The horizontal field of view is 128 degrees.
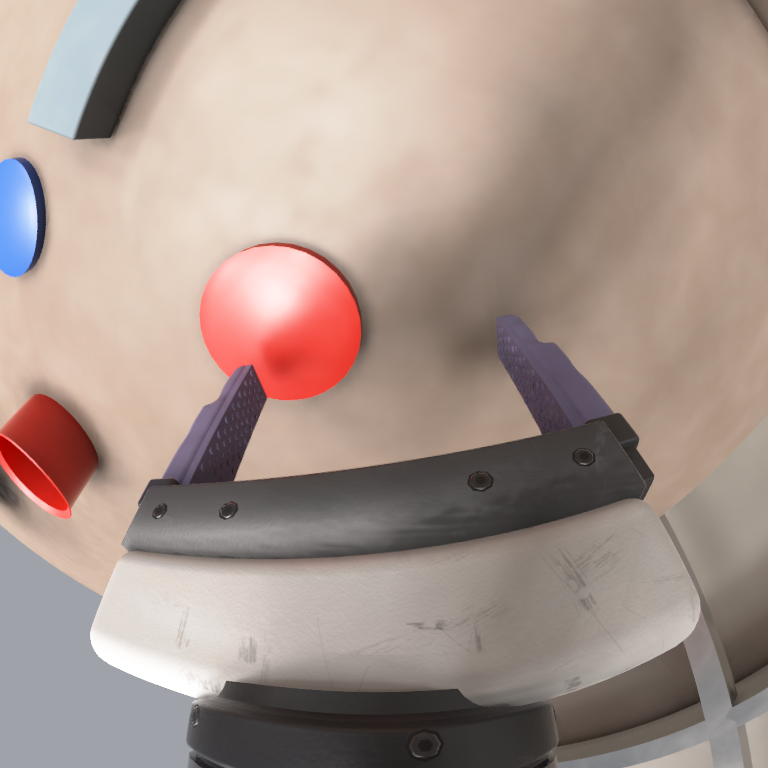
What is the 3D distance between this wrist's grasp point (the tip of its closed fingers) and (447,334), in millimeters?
45

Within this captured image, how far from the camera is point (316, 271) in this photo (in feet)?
0.48

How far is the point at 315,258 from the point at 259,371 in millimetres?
68

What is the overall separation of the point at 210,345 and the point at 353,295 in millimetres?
82

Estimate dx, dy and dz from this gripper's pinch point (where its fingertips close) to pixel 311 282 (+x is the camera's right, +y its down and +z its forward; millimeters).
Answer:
(-28, -35, -3)

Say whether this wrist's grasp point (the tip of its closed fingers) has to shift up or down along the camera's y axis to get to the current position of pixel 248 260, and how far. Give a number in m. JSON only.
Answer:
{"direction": "up", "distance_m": 0.045}

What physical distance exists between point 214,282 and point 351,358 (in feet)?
0.26

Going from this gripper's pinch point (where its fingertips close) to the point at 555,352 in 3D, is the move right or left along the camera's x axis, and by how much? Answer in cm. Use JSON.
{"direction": "right", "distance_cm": 6.4}

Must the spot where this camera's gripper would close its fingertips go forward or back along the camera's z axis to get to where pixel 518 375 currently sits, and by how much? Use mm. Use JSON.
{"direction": "back", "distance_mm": 29}

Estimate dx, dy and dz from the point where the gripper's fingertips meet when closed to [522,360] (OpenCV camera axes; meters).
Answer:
(0.053, 0.003, -0.038)

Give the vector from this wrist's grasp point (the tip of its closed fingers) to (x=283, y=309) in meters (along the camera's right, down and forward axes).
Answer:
(-0.043, -0.024, 0.004)

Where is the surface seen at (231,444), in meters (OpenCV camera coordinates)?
(-0.058, 0.023, 0.121)

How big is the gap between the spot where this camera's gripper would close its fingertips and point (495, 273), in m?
0.07

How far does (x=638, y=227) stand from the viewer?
134 mm

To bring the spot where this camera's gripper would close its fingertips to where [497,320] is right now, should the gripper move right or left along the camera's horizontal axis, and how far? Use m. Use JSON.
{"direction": "right", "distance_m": 0.053}

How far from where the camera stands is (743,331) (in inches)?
6.30

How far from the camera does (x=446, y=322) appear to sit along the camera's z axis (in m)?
0.17

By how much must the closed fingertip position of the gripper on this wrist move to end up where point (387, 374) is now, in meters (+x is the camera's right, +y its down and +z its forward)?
(0.006, 0.006, 0.036)

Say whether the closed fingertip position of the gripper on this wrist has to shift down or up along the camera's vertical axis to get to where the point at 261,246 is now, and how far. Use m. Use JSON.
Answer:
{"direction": "up", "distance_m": 0.051}

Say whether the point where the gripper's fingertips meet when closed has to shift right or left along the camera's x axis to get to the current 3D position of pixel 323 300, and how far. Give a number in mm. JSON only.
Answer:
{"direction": "left", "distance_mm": 23}
